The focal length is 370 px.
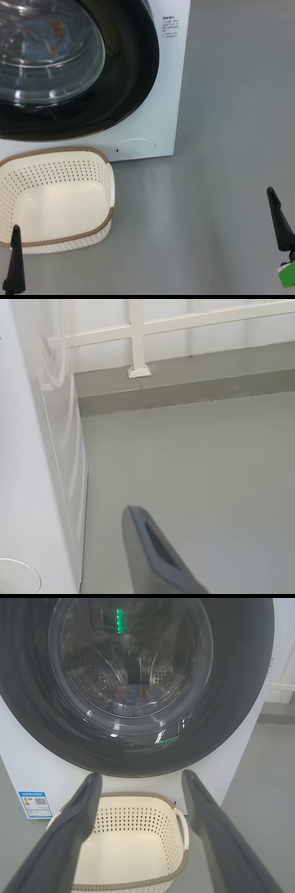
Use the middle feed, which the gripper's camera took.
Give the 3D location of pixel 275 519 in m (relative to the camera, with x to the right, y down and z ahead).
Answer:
(0.226, 0.136, 0.759)

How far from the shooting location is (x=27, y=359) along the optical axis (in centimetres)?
37.8

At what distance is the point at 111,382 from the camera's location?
4.019 ft

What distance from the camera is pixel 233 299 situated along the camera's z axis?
1219 mm

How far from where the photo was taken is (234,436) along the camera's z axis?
3.429ft

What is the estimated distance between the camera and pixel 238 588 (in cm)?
62.3

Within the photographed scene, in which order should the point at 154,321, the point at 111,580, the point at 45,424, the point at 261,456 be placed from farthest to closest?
the point at 154,321 → the point at 261,456 → the point at 111,580 → the point at 45,424

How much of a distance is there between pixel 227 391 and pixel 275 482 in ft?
1.507

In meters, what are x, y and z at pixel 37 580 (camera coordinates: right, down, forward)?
(-0.164, 0.209, 0.537)

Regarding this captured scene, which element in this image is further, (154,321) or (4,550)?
(154,321)

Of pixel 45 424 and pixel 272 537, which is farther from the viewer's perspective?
pixel 272 537

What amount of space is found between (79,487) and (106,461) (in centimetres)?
28.6

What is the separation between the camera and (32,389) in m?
0.393

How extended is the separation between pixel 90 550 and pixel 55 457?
28.7 cm

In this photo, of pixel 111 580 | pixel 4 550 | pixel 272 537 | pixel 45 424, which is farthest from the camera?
pixel 272 537

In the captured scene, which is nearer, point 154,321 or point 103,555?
point 103,555

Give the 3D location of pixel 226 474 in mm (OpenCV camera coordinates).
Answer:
(169, 63, 898)

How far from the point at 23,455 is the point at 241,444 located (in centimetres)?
69.1

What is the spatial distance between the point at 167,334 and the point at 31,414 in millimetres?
970

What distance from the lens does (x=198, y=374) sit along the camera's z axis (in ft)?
4.072

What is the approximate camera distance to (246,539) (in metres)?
0.718

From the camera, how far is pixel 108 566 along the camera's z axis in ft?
2.167

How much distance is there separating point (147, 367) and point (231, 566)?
2.706 feet
